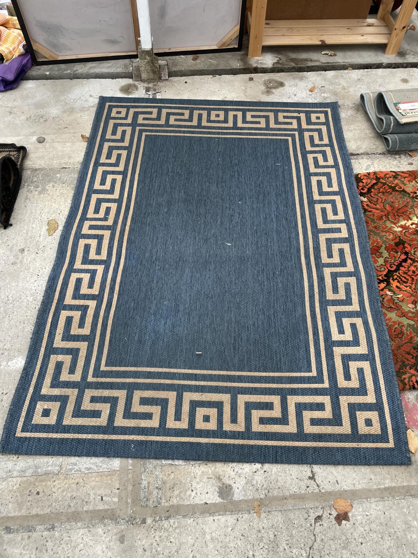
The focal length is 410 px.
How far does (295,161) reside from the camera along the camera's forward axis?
2459mm

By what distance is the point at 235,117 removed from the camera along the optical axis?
2666 millimetres

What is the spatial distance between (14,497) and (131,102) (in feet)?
7.75

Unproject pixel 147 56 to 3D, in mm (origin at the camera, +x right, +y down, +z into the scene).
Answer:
(-424, -1521, 2777)

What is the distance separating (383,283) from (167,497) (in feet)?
4.60

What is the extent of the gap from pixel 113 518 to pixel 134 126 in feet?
7.18

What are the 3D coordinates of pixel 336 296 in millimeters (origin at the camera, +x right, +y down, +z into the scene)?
(624, 84, 1983)

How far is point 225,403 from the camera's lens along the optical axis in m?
1.73

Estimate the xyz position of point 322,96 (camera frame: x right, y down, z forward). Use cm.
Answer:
(79, -126, 281)

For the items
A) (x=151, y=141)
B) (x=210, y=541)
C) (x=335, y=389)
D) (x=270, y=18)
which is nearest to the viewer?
(x=210, y=541)

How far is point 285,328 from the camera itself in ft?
6.20

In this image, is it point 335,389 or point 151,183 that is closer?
point 335,389

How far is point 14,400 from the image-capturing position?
1729 millimetres

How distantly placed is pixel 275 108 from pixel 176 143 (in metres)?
0.73

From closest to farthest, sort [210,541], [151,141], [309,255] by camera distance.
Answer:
[210,541] → [309,255] → [151,141]

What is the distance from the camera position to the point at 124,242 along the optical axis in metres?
2.14

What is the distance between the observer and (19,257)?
2.11 metres

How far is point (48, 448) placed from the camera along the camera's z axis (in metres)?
1.64

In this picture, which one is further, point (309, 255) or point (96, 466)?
point (309, 255)

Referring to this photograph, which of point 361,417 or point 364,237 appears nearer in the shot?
point 361,417

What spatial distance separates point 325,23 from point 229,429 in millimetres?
2982

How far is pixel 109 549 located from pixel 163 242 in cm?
136

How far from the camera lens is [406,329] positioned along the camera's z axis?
75.2 inches
